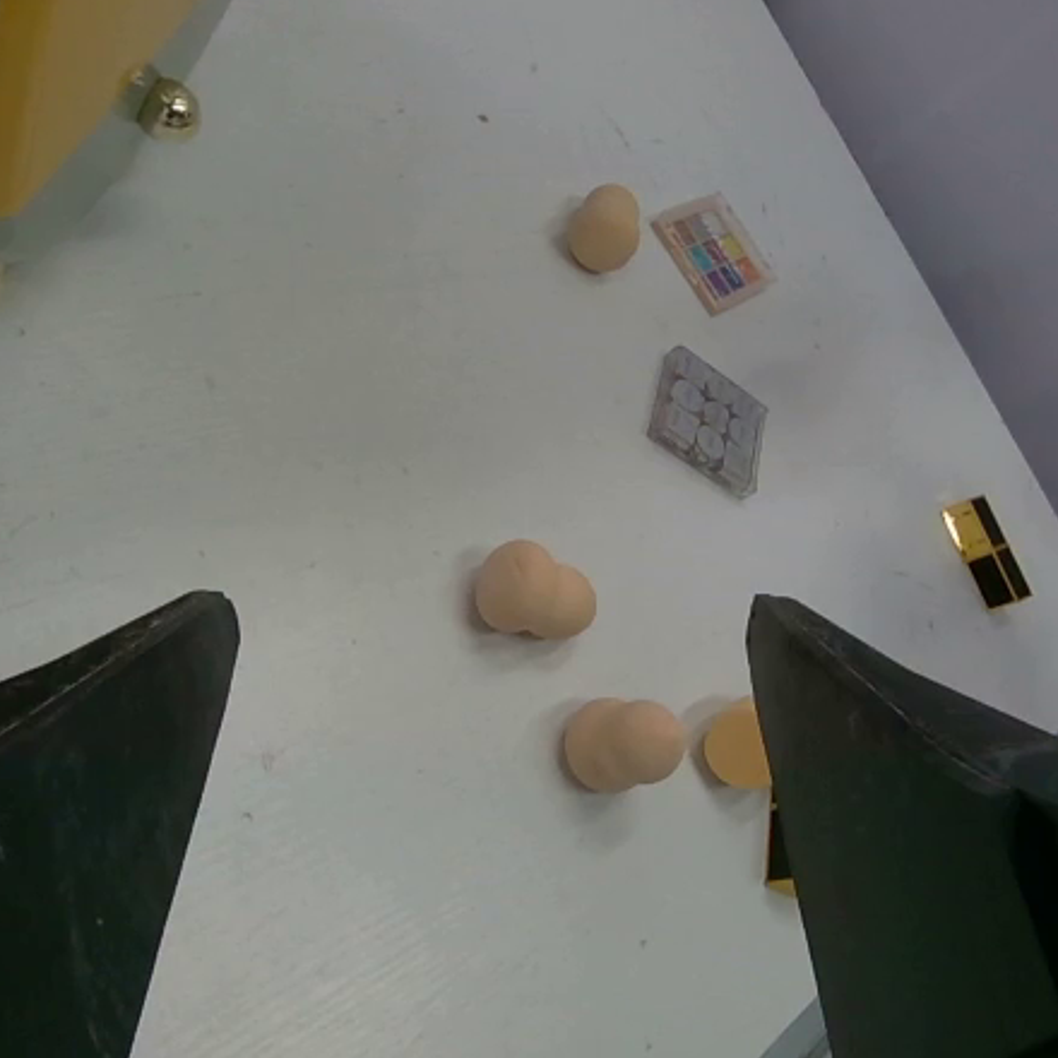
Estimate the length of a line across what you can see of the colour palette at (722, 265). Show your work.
Physical size ≈ 7.3 cm
Endpoints: (683, 205), (745, 299)
Size in the image = sqrt((745 - 683)^2 + (299 - 205)^2) = 113 px
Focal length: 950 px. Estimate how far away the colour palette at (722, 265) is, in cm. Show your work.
Distance from the camera = focal length * physical size / size in the image = 950 * 7.3 / 113 = 61.4 cm
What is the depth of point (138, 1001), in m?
0.116
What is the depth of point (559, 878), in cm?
38.0
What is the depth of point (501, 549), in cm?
39.7
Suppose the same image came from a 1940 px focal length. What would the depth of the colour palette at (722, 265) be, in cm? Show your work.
Distance from the camera = focal length * physical size / size in the image = 1940 * 7.3 / 113 = 125.3 cm
